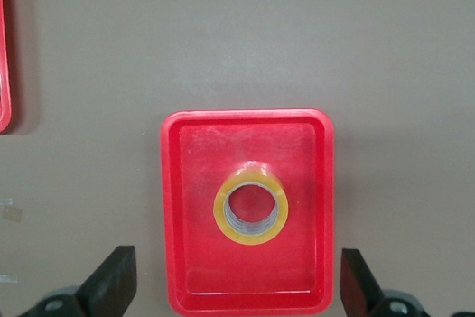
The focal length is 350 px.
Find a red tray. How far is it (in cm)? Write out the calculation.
Location: (219, 276)
Edge pixels: (246, 110), (250, 315)
Apparent size = √((250 - 246)² + (315 - 110)²) = 205 px
True size ≈ 33.0 cm
Distance = focal length × true size / apparent size = 350 × 33.0 / 205 = 56.3 cm
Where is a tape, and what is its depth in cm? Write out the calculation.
Location: (246, 232)
Edge pixels: (223, 233), (279, 181)
Apparent size = √((279 - 223)² + (233 - 181)²) = 76 px
True size ≈ 11.6 cm
Distance = focal length × true size / apparent size = 350 × 11.6 / 76 = 53.4 cm
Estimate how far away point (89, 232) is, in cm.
57.5
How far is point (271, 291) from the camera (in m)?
0.587
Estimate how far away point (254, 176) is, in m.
0.525
